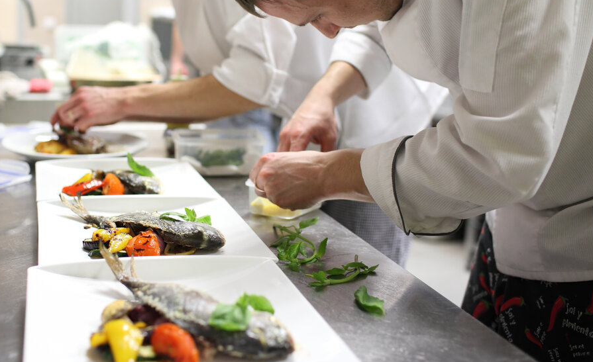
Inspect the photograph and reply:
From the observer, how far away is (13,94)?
9.55ft

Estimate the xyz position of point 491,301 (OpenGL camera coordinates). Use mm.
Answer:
(453, -281, -1317)

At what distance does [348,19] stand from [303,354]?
1.81 ft

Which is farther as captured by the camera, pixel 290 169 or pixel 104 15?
pixel 104 15

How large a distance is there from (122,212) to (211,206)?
188 millimetres

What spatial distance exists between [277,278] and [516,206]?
0.55m

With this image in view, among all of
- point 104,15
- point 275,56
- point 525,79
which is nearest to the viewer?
point 525,79

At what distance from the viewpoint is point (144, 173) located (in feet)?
4.49

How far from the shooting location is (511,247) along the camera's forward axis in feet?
3.74

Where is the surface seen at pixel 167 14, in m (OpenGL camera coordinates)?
(-1.32, 1.71, -5.81)

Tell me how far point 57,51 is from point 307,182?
3.88 metres

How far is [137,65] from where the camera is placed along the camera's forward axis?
335 centimetres

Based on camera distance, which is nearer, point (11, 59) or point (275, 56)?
point (275, 56)

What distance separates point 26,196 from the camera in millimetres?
1374

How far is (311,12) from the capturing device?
0.93 metres

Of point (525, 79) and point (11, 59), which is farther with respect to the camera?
point (11, 59)

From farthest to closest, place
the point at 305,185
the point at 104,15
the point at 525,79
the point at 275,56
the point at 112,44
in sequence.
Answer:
the point at 104,15 > the point at 112,44 > the point at 275,56 > the point at 305,185 > the point at 525,79

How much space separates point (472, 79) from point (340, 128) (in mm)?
992

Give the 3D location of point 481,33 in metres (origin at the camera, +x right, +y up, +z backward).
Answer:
(0.25, 0.20, -0.77)

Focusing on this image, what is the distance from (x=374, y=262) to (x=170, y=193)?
583 millimetres

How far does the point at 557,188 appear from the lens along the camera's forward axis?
3.22ft

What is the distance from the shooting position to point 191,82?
1.81 meters

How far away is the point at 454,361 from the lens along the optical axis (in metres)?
0.69
